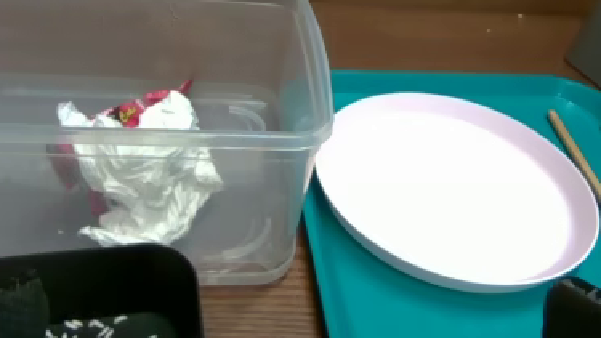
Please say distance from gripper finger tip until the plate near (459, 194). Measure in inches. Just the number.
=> 11.1
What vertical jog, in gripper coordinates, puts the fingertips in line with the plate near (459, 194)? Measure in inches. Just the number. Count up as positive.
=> -5.2
